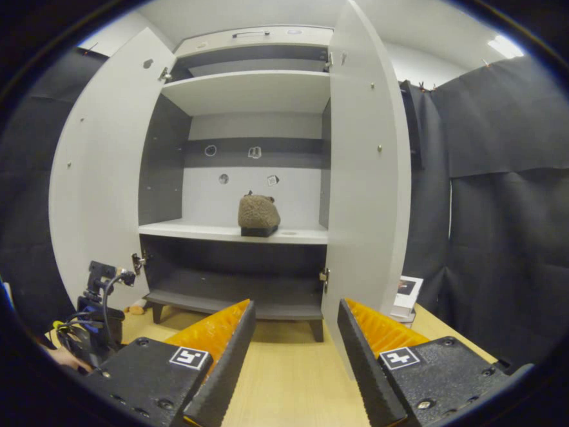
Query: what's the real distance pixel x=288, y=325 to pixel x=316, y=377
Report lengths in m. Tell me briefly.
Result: 0.226 m or so.
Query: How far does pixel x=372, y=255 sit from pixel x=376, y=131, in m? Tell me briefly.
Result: 0.154 m or so.
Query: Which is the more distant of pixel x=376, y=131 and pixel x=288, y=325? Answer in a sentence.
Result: Pixel x=288, y=325, it's more distant.
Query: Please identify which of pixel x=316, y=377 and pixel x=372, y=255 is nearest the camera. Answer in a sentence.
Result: Pixel x=372, y=255 is closer to the camera.
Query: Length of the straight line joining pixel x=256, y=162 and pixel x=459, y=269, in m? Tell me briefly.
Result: Around 1.155 m.
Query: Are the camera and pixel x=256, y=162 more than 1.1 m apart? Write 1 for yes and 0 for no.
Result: 0
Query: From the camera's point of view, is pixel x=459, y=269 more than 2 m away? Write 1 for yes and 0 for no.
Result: 0
